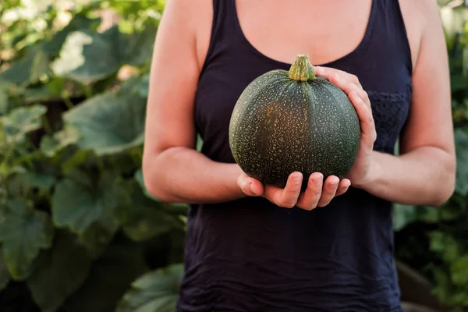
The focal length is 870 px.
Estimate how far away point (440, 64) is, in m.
1.22
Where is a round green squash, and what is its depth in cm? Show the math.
Position in the image: (294, 126)
Edge pixels: (230, 126), (359, 126)
Size in the image = 359 - 230 = 129 px
Real size: about 15.5 cm
Distance = focal length * real size / size in the image = 870 * 15.5 / 129 = 104.5 cm
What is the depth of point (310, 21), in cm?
119.0
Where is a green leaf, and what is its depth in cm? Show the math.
Position in the image: (109, 122)
Edge pixels: (66, 122), (144, 120)
Size in the image = sqrt((144 - 66)^2 + (122 - 120)^2) = 78 px
Real size: about 19.2 cm
Distance = focal length * real size / size in the image = 870 * 19.2 / 78 = 214.2 cm
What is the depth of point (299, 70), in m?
1.06
